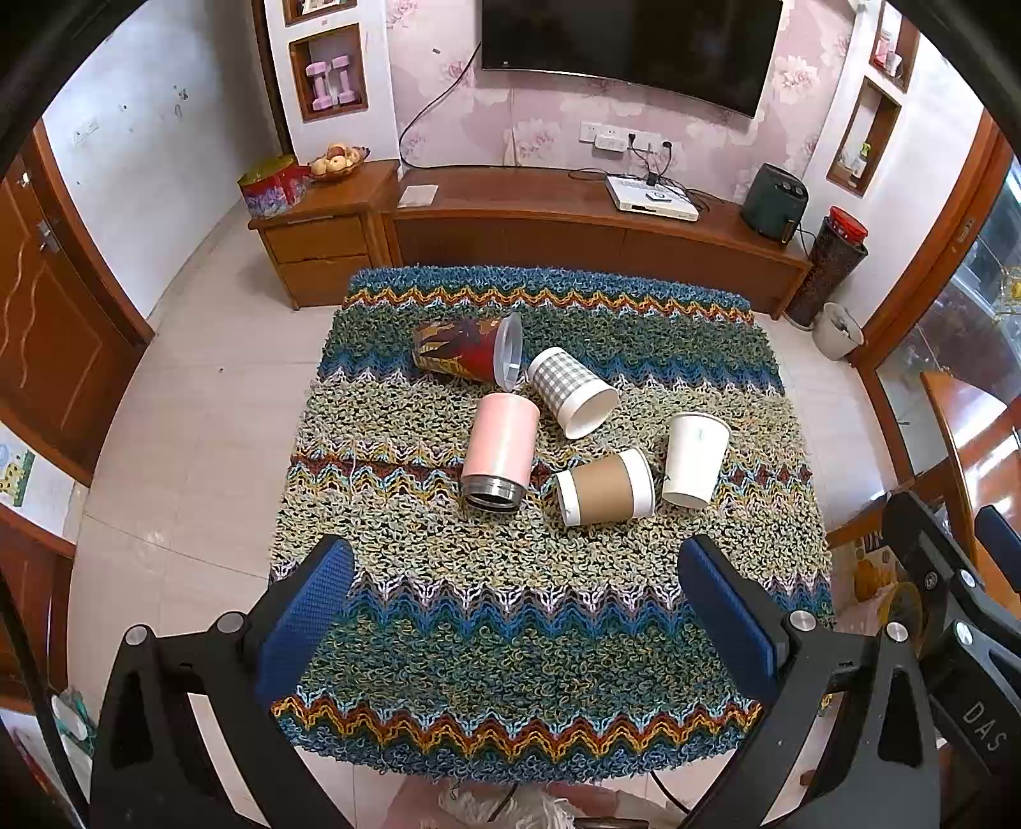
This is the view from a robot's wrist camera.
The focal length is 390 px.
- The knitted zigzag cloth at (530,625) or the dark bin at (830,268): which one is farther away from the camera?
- Probably the dark bin.
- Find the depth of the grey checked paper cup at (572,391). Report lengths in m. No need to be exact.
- It's about 0.39 metres away.
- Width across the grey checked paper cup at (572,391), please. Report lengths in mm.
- I'd put it at 59 millimetres.
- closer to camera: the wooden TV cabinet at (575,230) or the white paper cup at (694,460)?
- The white paper cup is closer to the camera.
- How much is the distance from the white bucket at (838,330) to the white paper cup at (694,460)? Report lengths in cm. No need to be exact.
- approx 173 centimetres
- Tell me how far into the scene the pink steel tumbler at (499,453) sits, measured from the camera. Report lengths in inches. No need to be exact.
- 14 inches, roughly.
